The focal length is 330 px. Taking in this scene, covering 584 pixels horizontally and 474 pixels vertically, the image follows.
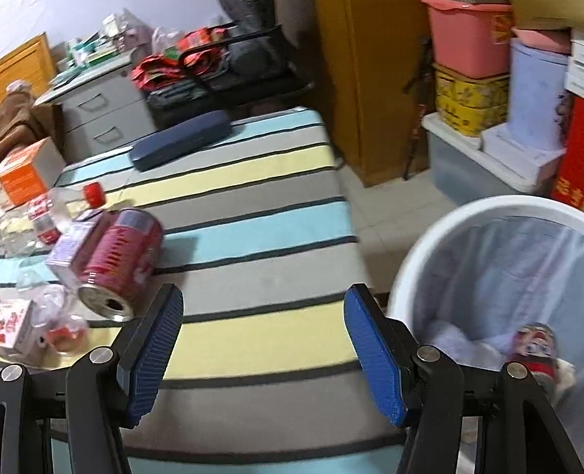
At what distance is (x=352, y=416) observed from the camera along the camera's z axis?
0.160 meters

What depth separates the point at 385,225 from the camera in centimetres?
96.7

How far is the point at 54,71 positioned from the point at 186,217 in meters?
1.382

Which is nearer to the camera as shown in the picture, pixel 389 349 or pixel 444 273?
pixel 389 349

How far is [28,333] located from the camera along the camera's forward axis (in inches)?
7.53

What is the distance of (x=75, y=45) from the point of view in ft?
3.343

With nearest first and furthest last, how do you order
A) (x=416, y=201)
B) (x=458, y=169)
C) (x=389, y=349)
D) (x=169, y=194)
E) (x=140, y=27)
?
(x=389, y=349) < (x=169, y=194) < (x=458, y=169) < (x=416, y=201) < (x=140, y=27)

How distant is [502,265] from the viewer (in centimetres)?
26.5

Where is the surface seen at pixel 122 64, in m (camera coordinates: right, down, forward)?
(-0.549, -0.562, 0.847)

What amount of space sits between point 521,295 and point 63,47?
69.05 inches

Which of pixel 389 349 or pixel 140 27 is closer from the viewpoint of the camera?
pixel 389 349

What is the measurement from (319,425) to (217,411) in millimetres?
61

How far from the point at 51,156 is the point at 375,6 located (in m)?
0.819

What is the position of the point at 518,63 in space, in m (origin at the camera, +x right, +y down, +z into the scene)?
(0.561, -0.394, 0.556)

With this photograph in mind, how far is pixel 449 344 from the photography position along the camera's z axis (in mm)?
195

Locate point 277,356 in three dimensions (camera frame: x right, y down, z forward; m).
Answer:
(-0.008, 0.075, 0.196)

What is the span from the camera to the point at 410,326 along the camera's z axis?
184mm

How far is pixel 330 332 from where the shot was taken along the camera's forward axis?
202mm

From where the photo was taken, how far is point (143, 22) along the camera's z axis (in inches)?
43.92

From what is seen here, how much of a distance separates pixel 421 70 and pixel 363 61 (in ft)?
0.647

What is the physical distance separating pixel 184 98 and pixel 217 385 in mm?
842

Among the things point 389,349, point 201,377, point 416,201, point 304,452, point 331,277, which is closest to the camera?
point 389,349
